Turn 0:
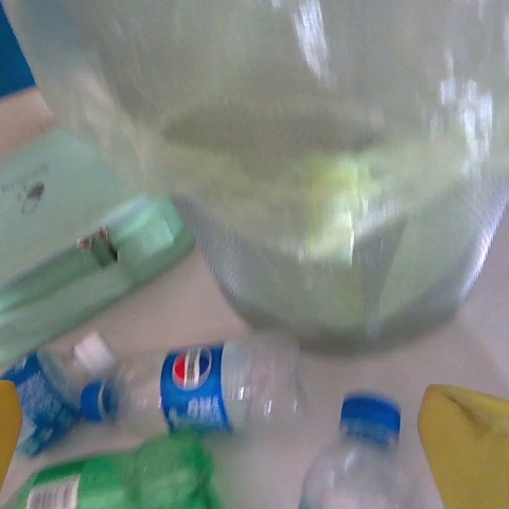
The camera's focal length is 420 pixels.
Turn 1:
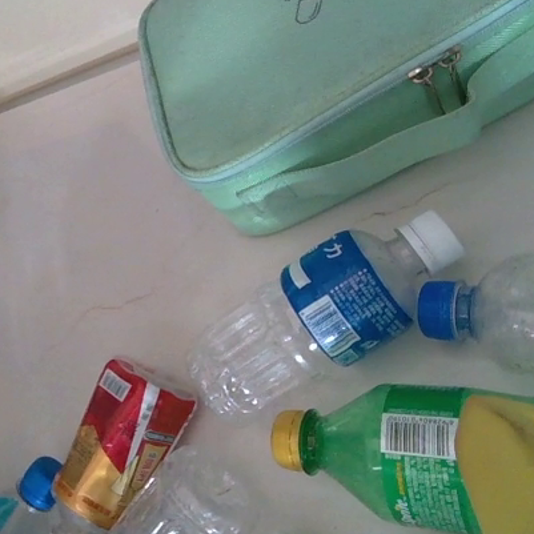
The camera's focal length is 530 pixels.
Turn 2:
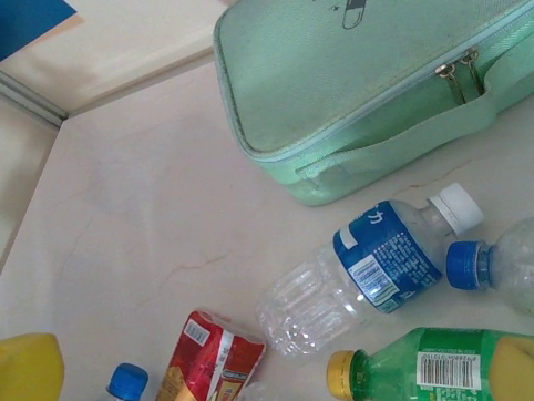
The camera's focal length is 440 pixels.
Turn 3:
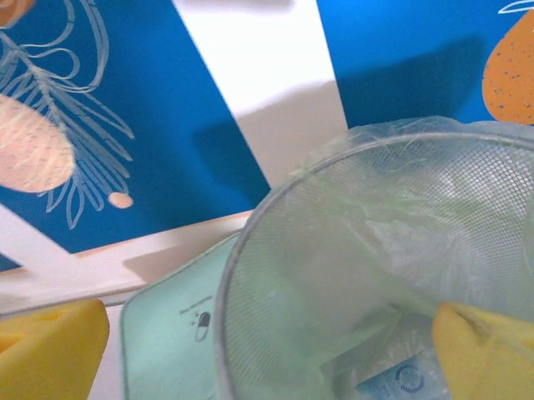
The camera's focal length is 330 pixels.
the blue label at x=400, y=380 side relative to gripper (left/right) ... right
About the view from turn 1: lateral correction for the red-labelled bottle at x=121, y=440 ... left
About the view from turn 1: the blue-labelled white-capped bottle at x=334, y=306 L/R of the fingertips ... right
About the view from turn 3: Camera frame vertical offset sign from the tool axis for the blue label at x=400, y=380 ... down
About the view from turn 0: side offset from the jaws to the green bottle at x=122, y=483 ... 52 mm to the left
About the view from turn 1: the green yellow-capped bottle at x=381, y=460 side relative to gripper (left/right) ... right
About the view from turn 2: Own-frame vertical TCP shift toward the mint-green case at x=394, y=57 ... up
